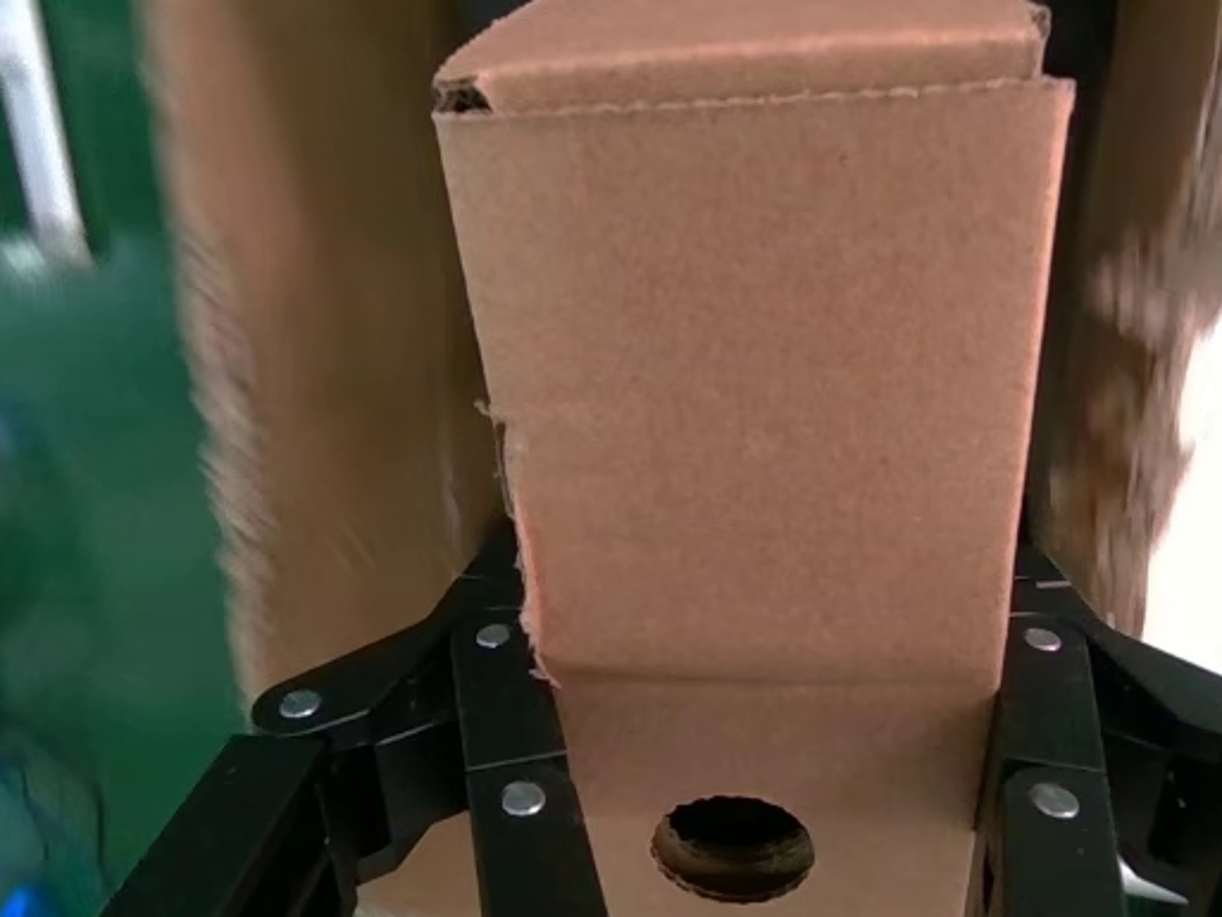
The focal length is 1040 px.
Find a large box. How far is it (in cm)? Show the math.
Position in the image: (732, 425)
Edges: (501, 443), (1025, 443)
Size in the image = 1025 − 501 = 524 px
Physical size ≈ 5.3 cm
Depth = focal length × physical size ÷ size in the image = 1040 × 5.3 ÷ 524 = 10.5 cm
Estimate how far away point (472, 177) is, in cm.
9.4
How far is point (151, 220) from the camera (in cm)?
127.2
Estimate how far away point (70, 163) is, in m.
1.260
